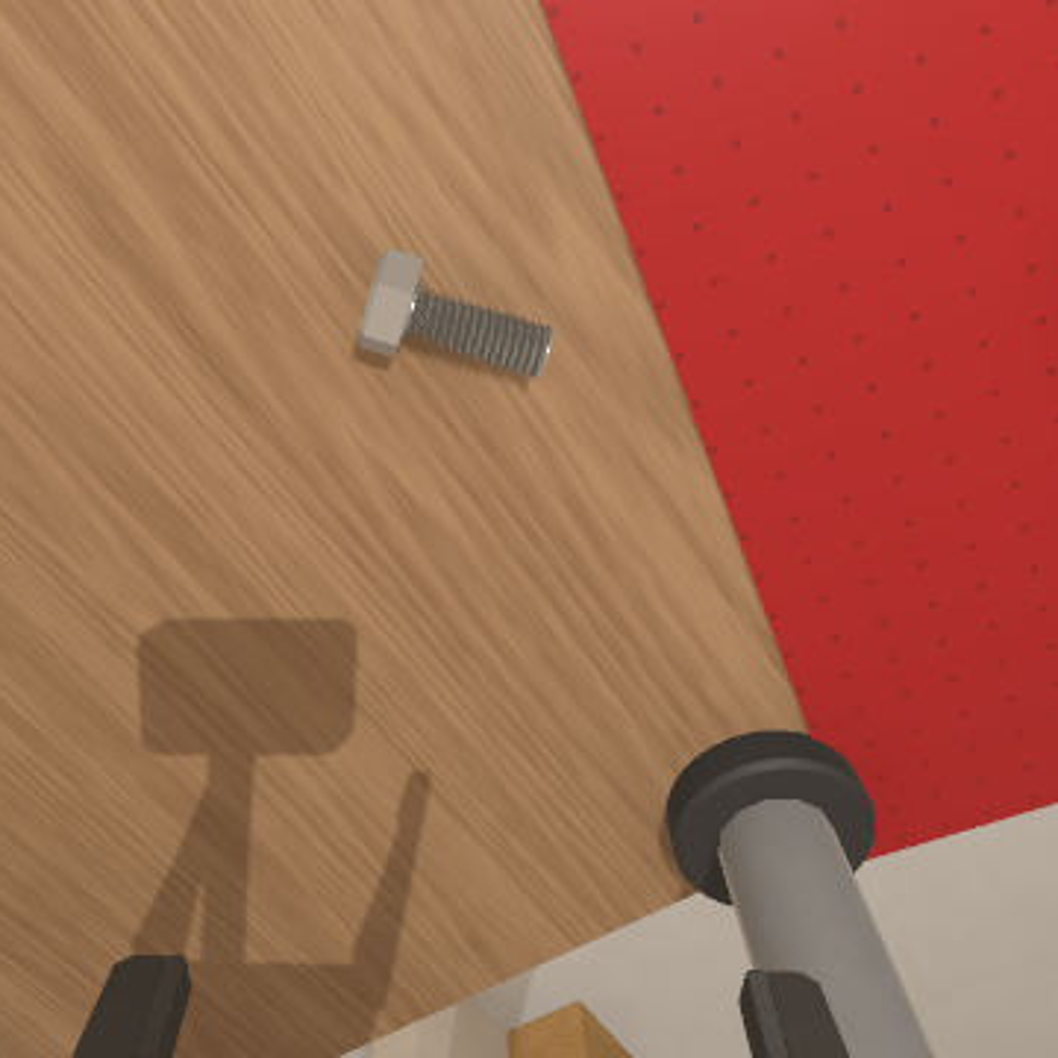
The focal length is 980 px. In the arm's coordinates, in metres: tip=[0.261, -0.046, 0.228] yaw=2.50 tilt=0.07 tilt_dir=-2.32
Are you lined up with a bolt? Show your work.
Bolt: at (448, 321)
Where the gripper would land: (471, 342)
Offset right in the picture: about -0.008 m
Offset up in the picture: about 0.008 m
Picture right, in the arm's axes = (cos(yaw), sin(yaw)) = (cos(2.50), sin(2.50)) = (-0.801, 0.598)
Picture up, in the arm's axes = (-sin(yaw), cos(yaw)) = (-0.598, -0.801)
Move = offset right * picture right + offset up * picture up = -0.008 * (-0.801, 0.598) + 0.008 * (-0.598, -0.801) = (0.002, -0.011) m
New position = tip + move = (0.261, -0.046) + (0.002, -0.011) = (0.263, -0.057) m
Distance to move = sqrt(0.002^2 + (-0.011)^2) = 0.011 m
Lined up (within 0.02 m)? 0.011 < 0.02, so yes
